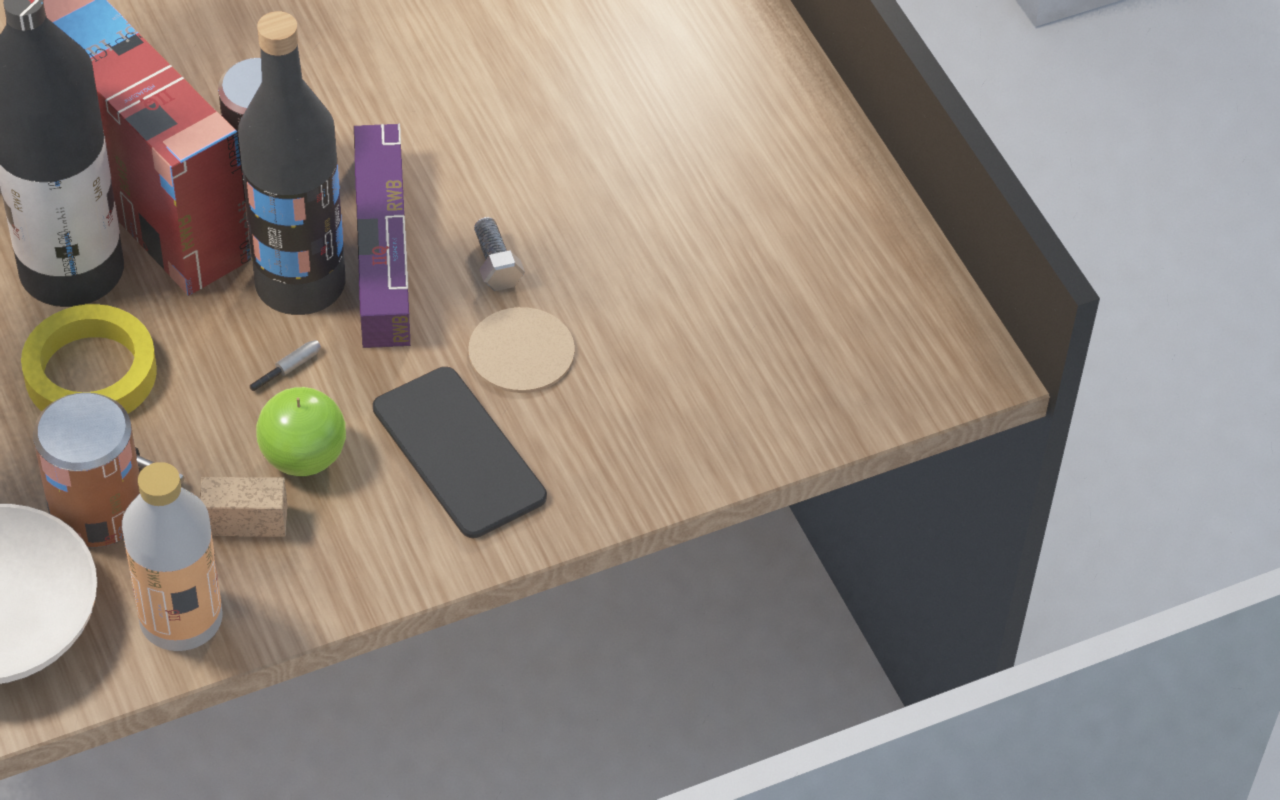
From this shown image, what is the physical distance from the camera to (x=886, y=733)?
2.098m

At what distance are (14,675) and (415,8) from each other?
0.787 m

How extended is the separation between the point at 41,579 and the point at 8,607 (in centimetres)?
3.4

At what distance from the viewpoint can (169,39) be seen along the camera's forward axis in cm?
272.2

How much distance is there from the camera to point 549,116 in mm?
2678

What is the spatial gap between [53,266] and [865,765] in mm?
824

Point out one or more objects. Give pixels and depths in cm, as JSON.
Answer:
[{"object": "box", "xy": [162, 150], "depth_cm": 242.5}]

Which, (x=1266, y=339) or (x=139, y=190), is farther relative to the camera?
(x=1266, y=339)

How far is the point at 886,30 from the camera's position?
258.7 centimetres

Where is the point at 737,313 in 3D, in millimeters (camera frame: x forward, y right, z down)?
(2548, 81, -72)

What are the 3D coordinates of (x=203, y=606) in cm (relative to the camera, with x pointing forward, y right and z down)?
(229.8, -32.9, 15.5)

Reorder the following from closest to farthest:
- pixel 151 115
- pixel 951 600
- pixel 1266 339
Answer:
pixel 151 115 < pixel 951 600 < pixel 1266 339

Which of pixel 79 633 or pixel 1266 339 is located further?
pixel 1266 339

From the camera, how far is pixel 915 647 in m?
3.004

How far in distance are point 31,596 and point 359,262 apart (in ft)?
1.284

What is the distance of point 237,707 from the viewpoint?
10.061ft

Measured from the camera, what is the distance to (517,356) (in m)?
2.508

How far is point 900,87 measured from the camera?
2597 millimetres
